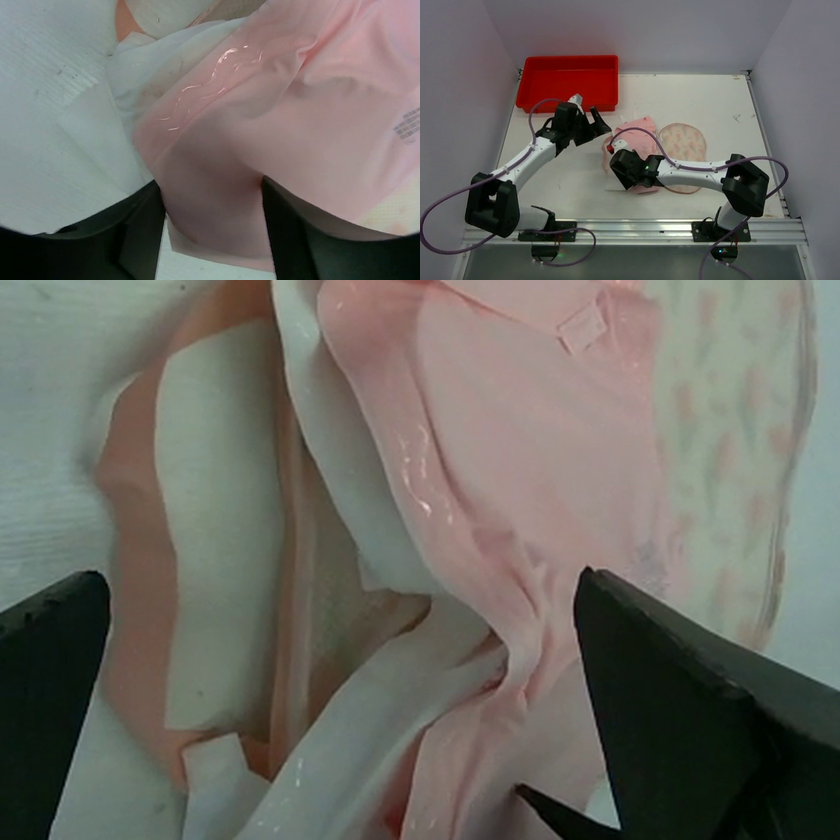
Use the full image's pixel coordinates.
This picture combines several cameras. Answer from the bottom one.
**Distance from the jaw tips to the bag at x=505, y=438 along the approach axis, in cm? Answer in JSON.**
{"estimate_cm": 9.5}

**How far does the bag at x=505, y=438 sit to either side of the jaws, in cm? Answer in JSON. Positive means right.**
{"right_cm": 4.5}

